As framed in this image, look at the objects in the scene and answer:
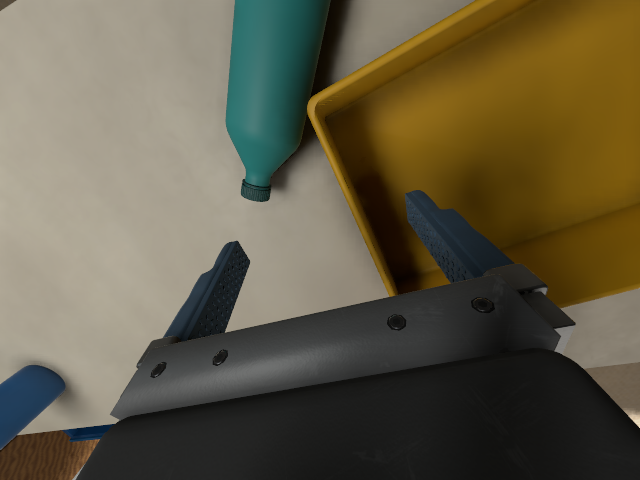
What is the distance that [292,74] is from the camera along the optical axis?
20.4 cm

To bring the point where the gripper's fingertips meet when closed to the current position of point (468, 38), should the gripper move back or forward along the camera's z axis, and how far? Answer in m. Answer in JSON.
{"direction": "forward", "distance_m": 0.077}

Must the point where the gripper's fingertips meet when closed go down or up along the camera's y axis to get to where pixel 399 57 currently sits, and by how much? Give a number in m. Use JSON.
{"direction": "up", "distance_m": 0.116}

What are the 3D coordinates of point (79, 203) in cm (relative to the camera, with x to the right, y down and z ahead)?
(-36.4, -5.5, 35.3)

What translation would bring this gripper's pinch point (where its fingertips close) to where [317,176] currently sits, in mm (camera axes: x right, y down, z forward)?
(-4, -77, 152)

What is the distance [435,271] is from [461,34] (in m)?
0.262

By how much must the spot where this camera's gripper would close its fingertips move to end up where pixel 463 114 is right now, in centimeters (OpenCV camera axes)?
(15.9, -13.3, 10.5)

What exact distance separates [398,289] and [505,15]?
0.310 meters

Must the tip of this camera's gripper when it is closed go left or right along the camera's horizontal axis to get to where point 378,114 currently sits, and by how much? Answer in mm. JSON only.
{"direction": "right", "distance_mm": 66}

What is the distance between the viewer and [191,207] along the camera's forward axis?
1.115 feet

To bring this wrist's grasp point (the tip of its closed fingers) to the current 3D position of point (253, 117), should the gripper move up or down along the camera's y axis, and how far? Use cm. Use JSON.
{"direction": "up", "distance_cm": 10.5}

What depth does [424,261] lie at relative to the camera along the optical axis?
0.336m

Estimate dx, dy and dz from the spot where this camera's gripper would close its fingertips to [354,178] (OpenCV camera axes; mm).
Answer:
(43, -72, 143)

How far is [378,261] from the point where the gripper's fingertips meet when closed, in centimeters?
8.5

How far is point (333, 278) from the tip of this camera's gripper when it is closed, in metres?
0.225

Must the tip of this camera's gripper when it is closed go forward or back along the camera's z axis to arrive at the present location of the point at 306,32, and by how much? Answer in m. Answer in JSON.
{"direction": "forward", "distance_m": 0.041}

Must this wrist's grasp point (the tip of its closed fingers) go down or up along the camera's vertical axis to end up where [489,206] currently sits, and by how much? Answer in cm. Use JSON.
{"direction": "up", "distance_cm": 3.6}

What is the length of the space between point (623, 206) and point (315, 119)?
38.8 cm

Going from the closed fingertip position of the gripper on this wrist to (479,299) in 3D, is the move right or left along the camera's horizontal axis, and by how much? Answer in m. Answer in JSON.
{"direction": "right", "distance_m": 0.039}

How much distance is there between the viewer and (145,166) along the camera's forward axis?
0.321 m
